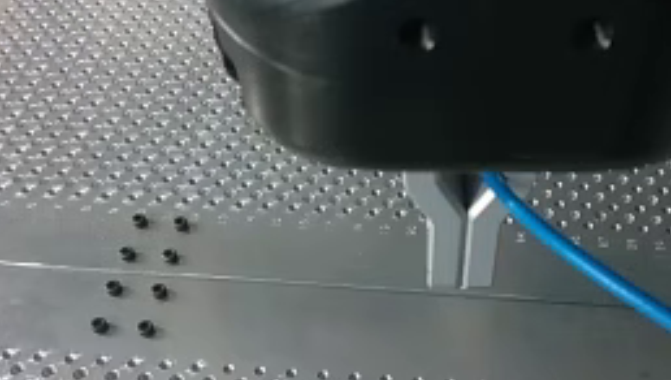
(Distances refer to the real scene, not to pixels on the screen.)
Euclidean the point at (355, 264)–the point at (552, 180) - 17.2 centimetres
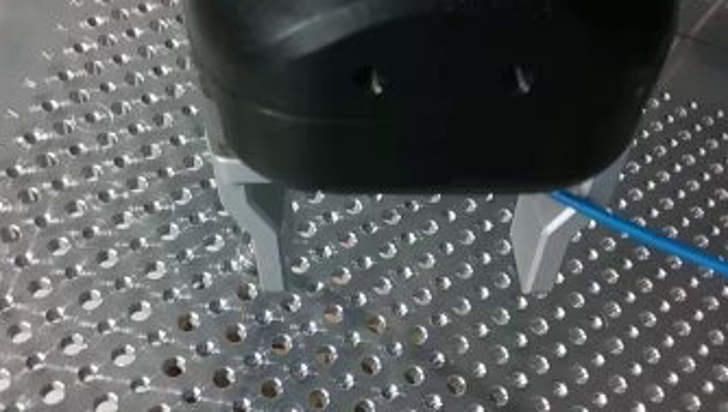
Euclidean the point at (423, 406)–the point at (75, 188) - 18.1 centimetres
